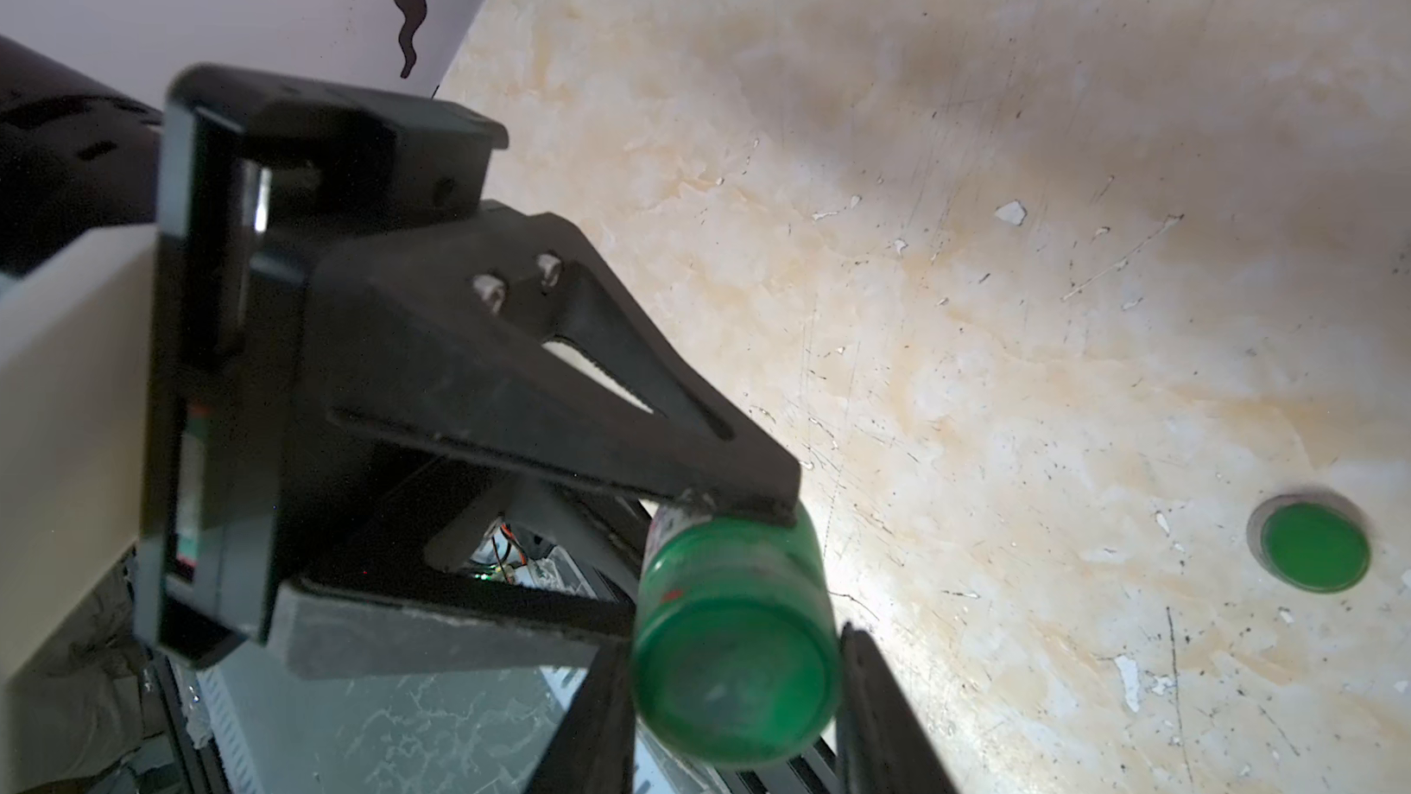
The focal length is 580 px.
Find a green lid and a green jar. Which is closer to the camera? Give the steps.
Green lid: at (1313, 546), depth ≈ 22.4 cm
Green jar: at (732, 636), depth ≈ 8.6 cm
Comparison: 8.6 < 22.4
Closer to the camera: green jar
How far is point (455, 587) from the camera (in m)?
0.103
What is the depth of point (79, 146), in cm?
11.1
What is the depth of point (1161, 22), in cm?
27.1
